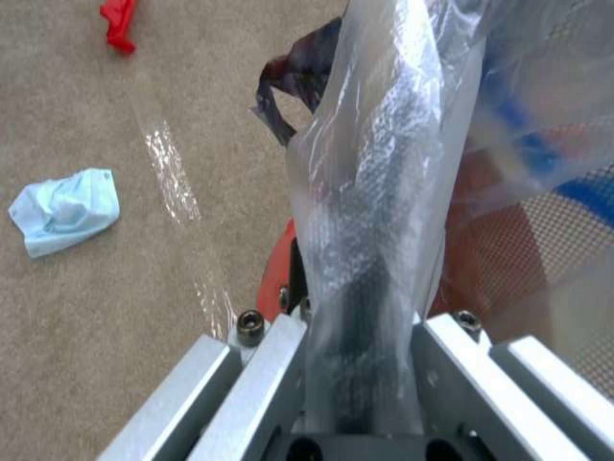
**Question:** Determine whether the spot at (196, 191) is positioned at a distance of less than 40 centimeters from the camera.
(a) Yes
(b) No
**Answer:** b

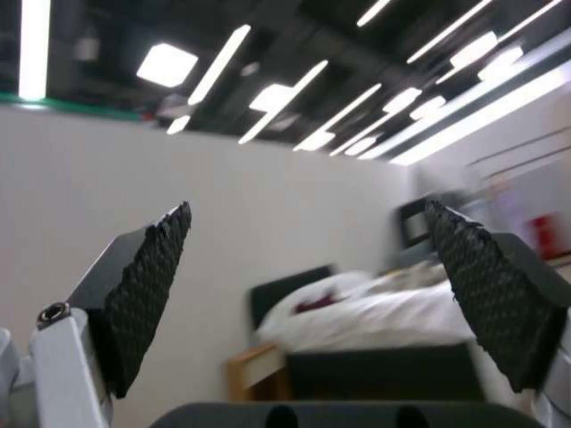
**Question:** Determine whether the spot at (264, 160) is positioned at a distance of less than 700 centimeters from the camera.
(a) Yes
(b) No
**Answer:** a

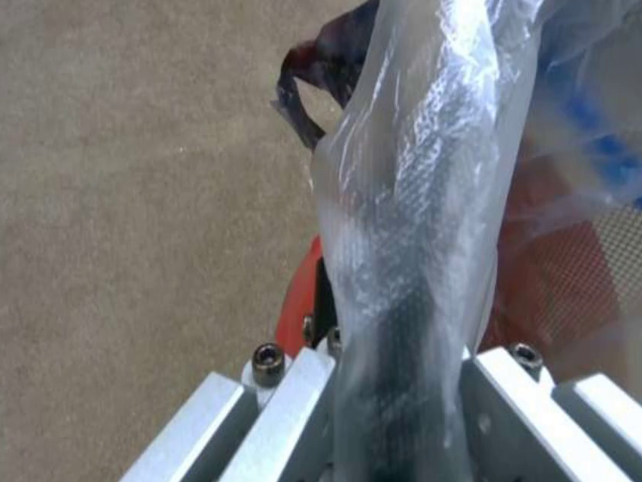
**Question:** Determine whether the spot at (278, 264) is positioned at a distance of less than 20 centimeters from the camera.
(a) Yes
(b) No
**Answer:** b

